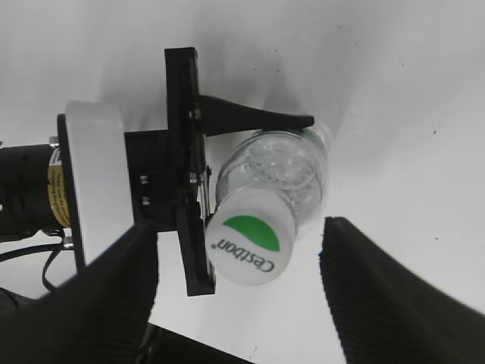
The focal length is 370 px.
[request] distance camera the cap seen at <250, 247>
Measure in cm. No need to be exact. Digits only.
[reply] 13
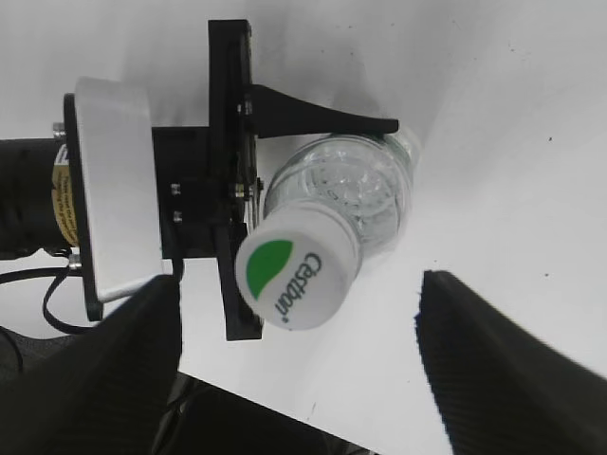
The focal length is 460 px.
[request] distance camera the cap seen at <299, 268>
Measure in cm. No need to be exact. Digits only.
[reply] 12
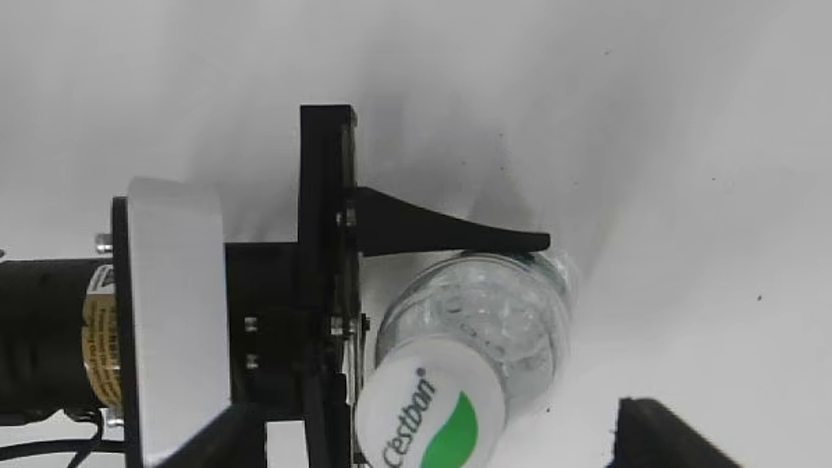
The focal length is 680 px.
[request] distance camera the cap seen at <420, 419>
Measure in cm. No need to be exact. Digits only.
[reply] 14
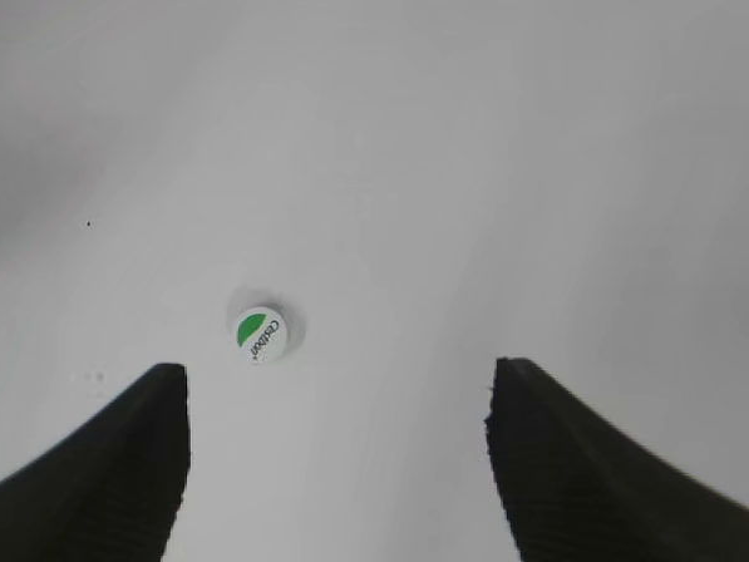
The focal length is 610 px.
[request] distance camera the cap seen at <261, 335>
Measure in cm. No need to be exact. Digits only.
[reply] 33
